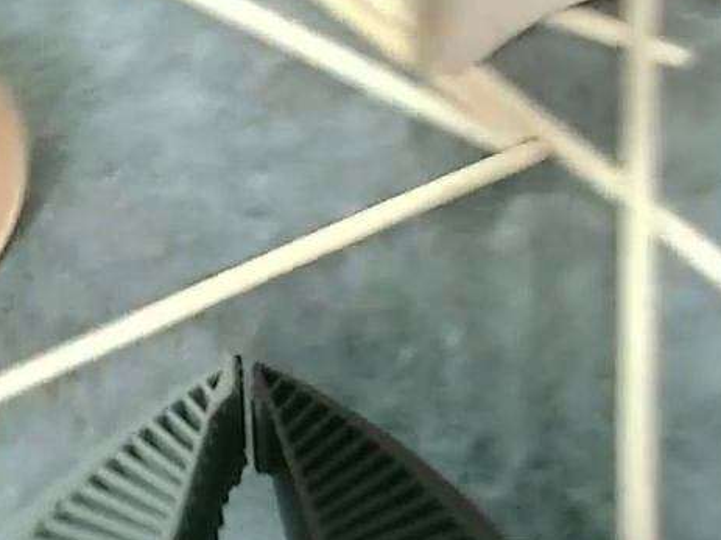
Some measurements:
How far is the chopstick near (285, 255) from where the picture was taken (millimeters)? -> 157
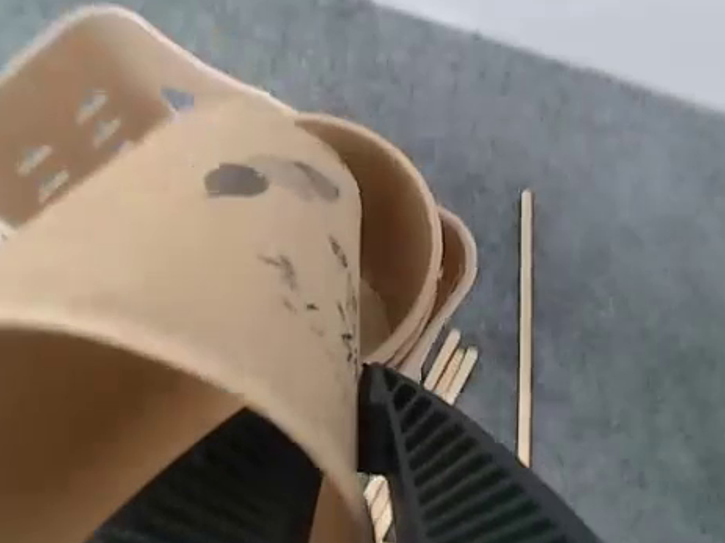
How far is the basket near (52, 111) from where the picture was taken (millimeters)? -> 244
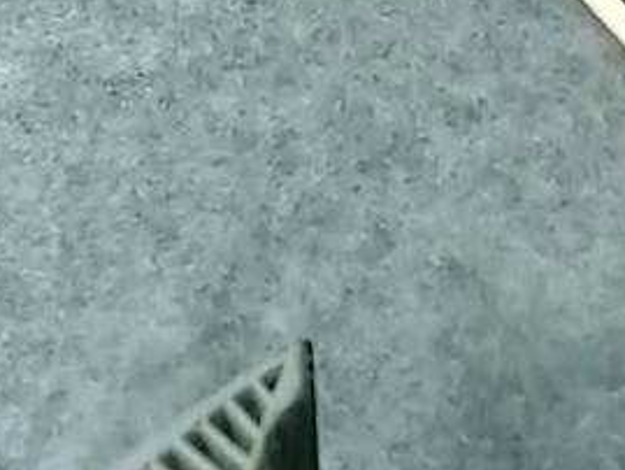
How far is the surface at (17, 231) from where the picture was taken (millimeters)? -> 209
